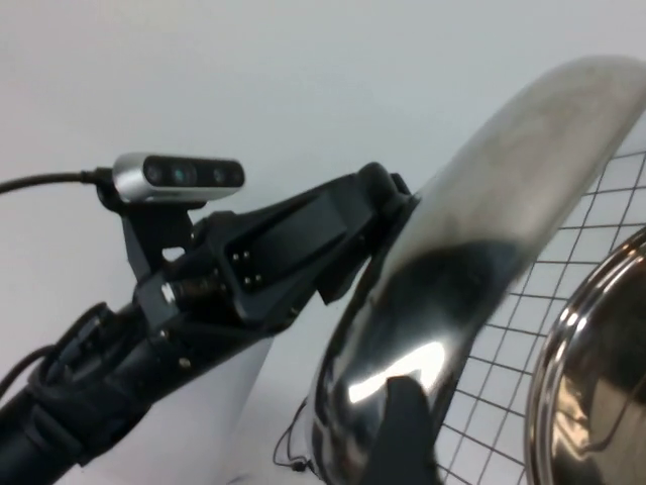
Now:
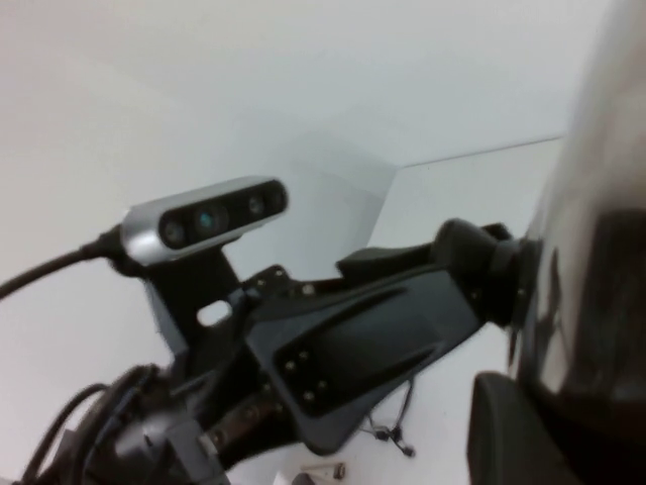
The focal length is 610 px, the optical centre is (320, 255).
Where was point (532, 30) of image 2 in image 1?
[438, 92]
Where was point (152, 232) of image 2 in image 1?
[138, 170]
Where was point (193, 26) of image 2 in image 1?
[145, 74]
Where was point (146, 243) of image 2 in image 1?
[133, 177]
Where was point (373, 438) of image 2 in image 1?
[292, 470]
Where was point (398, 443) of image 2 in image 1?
[314, 471]
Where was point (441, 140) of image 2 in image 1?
hidden
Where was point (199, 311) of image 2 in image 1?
[163, 249]
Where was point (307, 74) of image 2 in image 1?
[247, 124]
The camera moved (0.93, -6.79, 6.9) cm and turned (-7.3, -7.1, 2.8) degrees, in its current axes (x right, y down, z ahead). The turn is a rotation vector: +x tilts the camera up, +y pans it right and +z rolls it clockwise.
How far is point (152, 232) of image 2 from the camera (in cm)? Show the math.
Match in image 1: (138, 170)
Lens distortion: small
Without the rotation = (138, 170) rotated by (7.3, 7.1, -2.8) degrees = (209, 100)
Disparity in y = 100 − 232 = -132 px
Pixels from centre = 100 − 255 = -155 px
Depth = (focal length × move down − pixels from centre × move ahead) / disparity = (610 × (-6.79) − (-155) × 6.9) / (-132) = (-4141.9 − (-1069.5)) / (-132) = -3072.4 / (-132) = 23.3 cm
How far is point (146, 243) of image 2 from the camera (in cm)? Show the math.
Match in image 1: (133, 177)
Lens distortion: small
Without the rotation = (133, 177) rotated by (7.3, 7.1, -2.8) degrees = (204, 107)
Disparity in y = 107 − 243 = -136 px
Pixels from centre = 107 − 255 = -148 px
Depth = (focal length × move down − pixels from centre × move ahead) / disparity = (610 × (-6.79) − (-148) × 6.9) / (-136) = (-4141.9 − (-1021.2)) / (-136) = -3120.7 / (-136) = 22.9 cm
